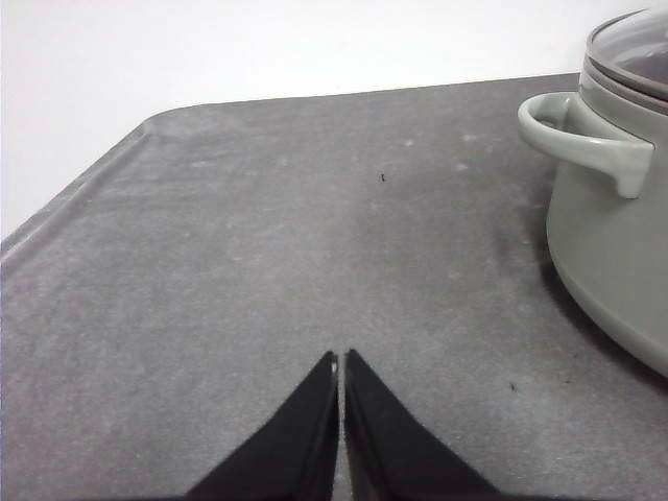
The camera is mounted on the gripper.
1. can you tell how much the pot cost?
Can't tell, the photo doesn't show its price.
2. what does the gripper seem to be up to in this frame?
Hovering over a mostly empty surface, not holding anything visible.
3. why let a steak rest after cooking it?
So it keeps more of its juices when cut.
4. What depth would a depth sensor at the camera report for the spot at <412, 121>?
23.7 inches
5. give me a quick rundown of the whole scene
A dark grey, slightly wrinkled surface fills most of the view, with a pale background behind it. A pale grey-green pot with a loop handle and what looks like a clear lid is cut off at the right edge. Dark gripper fingers poke in from the bottom.
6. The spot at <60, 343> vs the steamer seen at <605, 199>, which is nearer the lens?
The steamer seen at <605, 199>
